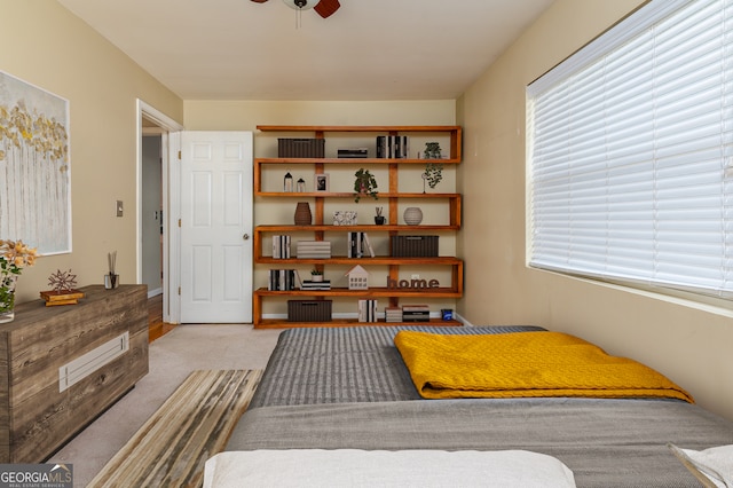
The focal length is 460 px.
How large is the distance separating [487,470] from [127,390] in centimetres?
269

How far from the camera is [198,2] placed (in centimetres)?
282

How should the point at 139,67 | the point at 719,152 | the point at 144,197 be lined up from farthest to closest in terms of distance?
the point at 144,197
the point at 139,67
the point at 719,152

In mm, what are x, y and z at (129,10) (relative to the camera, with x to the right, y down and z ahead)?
(-1492, -1471, 2932)

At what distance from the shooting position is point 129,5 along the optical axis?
2855mm

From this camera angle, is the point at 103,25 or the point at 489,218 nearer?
the point at 103,25

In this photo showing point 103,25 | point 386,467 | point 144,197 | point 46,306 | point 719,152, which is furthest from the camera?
point 144,197

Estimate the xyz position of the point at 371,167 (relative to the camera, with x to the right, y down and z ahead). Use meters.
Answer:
(0.06, -0.85, 5.16)

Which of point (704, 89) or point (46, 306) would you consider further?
point (46, 306)

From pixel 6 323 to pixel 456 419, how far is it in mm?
1868

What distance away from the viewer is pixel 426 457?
886mm

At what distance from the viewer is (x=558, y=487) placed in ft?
2.67

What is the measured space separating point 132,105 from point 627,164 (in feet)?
12.0

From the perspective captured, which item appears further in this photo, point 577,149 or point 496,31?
point 496,31

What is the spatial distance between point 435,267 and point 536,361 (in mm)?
3382

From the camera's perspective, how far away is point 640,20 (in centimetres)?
204

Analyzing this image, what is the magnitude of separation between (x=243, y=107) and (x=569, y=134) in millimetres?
3597

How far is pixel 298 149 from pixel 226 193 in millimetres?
911

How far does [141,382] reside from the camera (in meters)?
3.12

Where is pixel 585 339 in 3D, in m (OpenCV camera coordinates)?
(1.17, 0.51, 2.48)

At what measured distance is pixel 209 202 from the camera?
16.4 feet

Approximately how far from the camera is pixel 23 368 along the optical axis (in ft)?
6.24

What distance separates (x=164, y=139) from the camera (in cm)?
492
